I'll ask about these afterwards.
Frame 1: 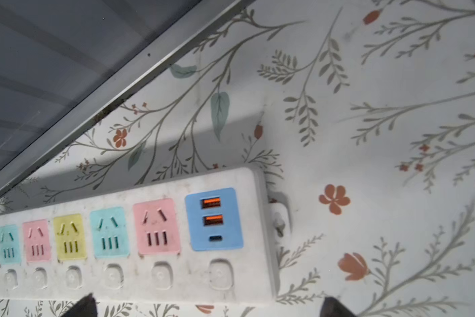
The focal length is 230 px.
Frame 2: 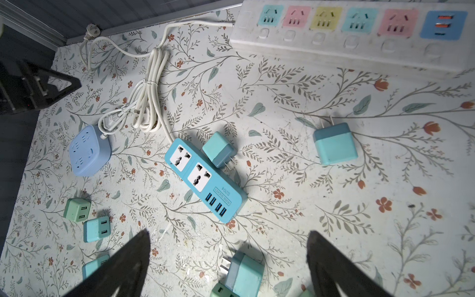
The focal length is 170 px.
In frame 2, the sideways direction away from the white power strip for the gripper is left.
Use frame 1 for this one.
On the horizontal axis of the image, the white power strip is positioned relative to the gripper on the left.
